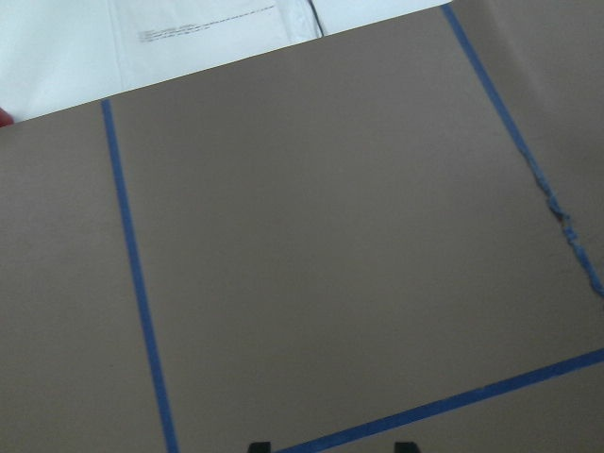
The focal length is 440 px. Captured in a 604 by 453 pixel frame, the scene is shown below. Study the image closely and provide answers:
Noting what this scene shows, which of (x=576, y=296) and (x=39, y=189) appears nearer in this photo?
(x=576, y=296)

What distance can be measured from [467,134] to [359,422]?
29.8 centimetres

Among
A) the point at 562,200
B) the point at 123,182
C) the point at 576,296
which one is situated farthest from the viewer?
the point at 123,182

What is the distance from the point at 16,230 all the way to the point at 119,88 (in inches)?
8.11

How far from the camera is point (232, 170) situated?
1.482ft

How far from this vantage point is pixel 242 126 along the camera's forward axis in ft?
1.531

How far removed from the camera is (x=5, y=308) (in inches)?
16.54

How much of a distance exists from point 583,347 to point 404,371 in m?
0.157

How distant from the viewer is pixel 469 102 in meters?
0.461

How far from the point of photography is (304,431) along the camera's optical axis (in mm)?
373

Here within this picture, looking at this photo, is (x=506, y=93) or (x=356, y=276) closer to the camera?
(x=356, y=276)

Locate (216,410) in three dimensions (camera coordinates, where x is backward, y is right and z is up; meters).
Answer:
(-0.382, -0.075, -0.158)

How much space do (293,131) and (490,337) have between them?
0.902 feet

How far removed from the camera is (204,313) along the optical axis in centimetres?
40.8

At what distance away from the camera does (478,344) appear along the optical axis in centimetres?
38.6

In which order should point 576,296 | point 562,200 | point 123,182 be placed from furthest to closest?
point 123,182 → point 562,200 → point 576,296

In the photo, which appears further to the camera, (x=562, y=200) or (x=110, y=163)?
(x=110, y=163)

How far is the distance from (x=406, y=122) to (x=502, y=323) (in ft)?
0.715

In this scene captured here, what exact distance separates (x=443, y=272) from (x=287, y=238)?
0.150m

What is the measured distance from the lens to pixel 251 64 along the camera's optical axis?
0.491 metres

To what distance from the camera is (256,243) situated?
426 millimetres

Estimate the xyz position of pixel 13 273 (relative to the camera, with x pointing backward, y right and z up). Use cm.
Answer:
(-43.1, -28.4, -4.3)

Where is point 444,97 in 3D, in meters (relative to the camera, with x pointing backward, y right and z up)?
(-0.464, 0.151, 0.139)
